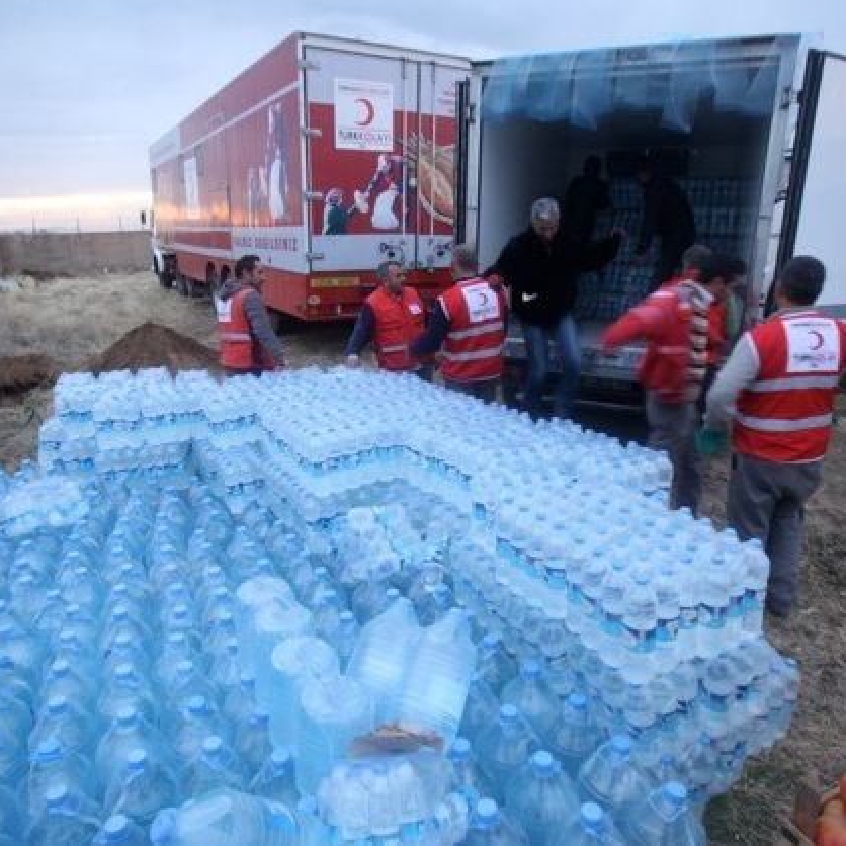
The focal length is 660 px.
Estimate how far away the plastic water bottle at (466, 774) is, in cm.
189.3
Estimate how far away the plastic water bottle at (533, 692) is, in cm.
234.3
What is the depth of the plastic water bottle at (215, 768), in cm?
181.1
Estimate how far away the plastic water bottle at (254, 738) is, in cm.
198.4
